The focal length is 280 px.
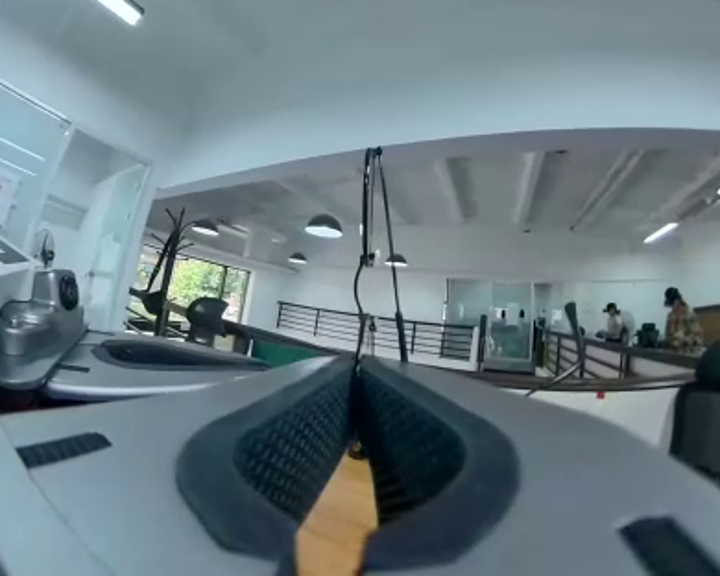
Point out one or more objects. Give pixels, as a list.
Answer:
- glasses [368,239]

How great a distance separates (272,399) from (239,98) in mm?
2967

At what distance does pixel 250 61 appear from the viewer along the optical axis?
2.151 meters

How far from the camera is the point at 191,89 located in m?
2.478

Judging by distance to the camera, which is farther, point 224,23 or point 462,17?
point 224,23

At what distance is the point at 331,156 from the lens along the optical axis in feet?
5.350

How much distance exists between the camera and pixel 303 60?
5.969ft

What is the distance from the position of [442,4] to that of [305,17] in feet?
4.367

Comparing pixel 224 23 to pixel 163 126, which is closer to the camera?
pixel 224 23

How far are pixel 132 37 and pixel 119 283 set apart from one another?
103.74 inches

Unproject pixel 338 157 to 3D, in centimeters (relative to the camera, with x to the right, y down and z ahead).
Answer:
(-13.8, -83.2, 163.8)

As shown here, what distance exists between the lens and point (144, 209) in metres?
2.437

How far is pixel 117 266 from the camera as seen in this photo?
236.6 centimetres

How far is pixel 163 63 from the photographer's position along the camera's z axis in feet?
6.794

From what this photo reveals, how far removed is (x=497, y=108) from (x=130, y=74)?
11.530 feet

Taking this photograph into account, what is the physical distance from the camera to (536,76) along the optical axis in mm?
1078

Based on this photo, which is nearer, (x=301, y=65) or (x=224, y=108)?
(x=301, y=65)

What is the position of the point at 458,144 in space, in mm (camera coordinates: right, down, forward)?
(562, -774, 1347)
